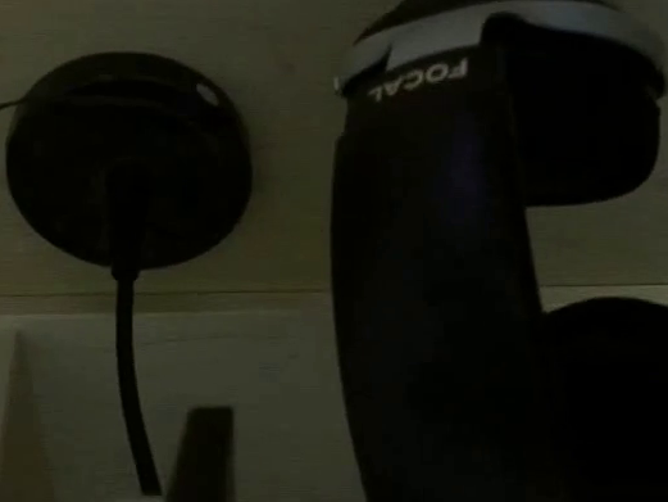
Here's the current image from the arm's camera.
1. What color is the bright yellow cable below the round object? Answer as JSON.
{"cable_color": "black", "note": "the cable is not yellow"}
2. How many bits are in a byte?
Eight bits
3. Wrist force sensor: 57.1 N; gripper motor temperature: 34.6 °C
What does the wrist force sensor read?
57.1 N
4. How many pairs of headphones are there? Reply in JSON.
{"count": 1}
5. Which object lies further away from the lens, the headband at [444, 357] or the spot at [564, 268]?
the spot at [564, 268]
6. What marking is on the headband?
The word FOCAL in light letters
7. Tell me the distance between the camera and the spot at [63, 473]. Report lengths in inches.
24.2 inches
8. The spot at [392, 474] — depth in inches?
8.7 inches
